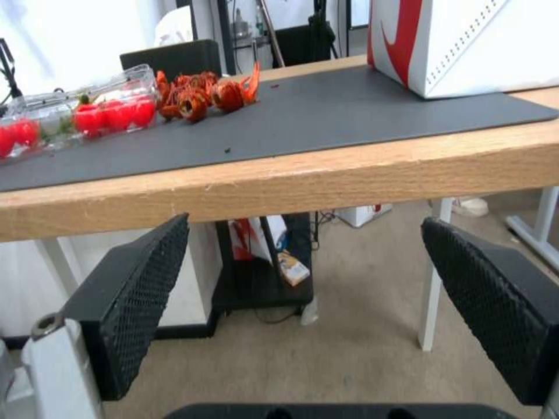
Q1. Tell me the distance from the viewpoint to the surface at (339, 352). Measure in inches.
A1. 40.7 in

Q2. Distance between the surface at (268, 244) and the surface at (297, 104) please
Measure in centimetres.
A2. 87.1 cm

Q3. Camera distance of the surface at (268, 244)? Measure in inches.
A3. 46.7 in

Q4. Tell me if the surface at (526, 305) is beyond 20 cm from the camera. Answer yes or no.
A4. no

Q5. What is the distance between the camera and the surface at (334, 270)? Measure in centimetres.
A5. 136.2 cm

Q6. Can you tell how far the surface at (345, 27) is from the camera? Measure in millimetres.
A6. 2337 mm

